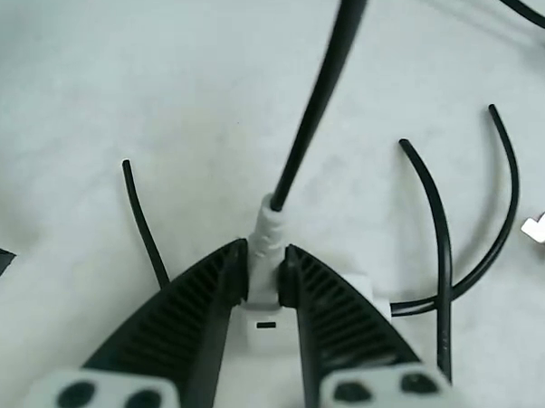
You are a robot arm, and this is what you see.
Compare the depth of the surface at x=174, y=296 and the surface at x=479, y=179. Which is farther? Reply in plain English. The surface at x=479, y=179, it's more distant.
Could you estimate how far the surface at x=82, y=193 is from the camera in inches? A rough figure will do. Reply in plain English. Looks like 8 inches.
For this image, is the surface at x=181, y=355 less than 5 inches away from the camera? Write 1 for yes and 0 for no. 1
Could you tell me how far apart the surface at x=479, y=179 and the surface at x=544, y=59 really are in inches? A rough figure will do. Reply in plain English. approx 3 inches
